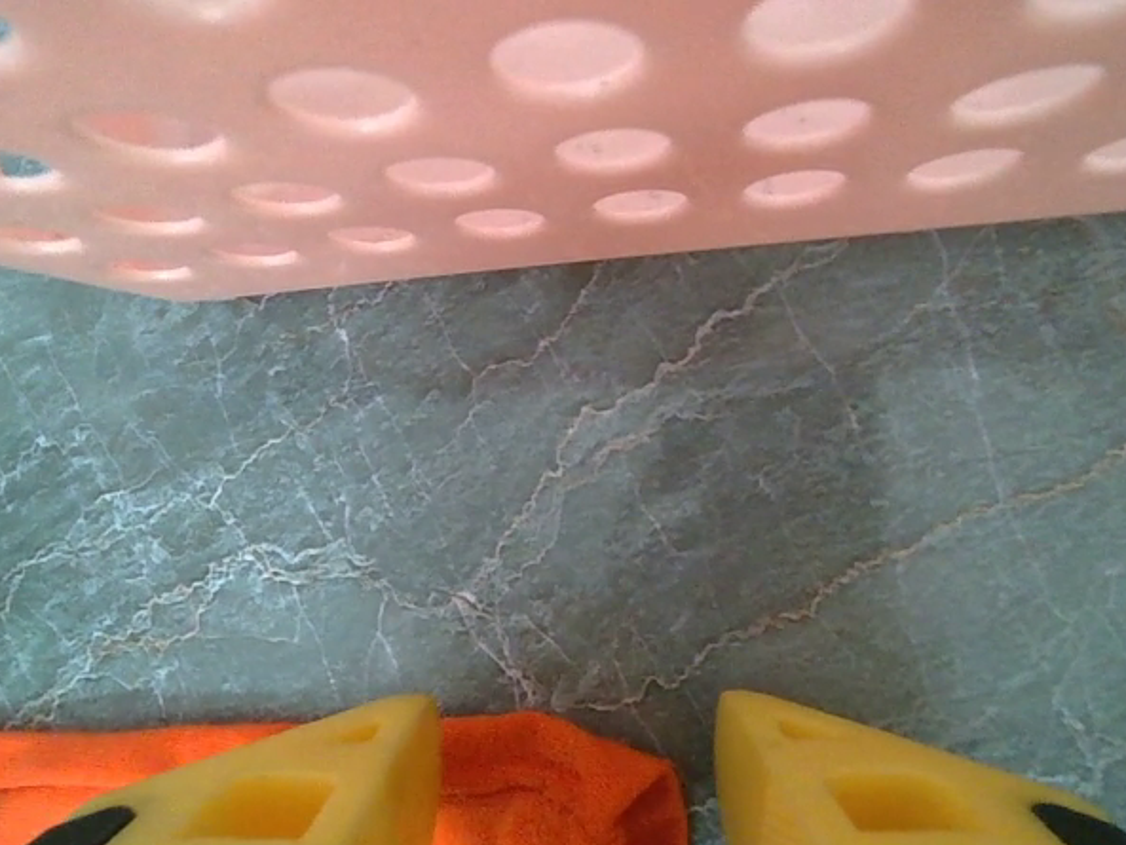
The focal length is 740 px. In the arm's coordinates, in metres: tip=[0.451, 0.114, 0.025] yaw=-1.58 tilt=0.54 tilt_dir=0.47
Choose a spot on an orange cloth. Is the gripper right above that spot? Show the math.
Orange cloth: pixel (559, 817)
Where the gripper would land: (585, 717)
Gap right in the picture ≈ -0.003 m
Gap up in the picture ≈ -0.013 m
Picture right, in the arm's axes = (cos(yaw), sin(yaw)) = (cos(-1.58), sin(-1.58)) = (-0.009, -1.000)
Picture up, in the arm's axes = (-sin(yaw), cos(yaw)) = (1.000, -0.009)
Move = gap right × picture right + gap up × picture up = -0.003 × (-0.009, -1.000) + (-0.013) × (1.000, -0.009) = (-0.013, 0.003) m
Goal = tip + move = (0.451, 0.114) + (-0.013, 0.003) = (0.438, 0.117) m
Length of the move = √((-0.013)² + 0.003²) = 0.013 m
Lined up (within 0.02 m)? 0.013 < 0.02, so yes
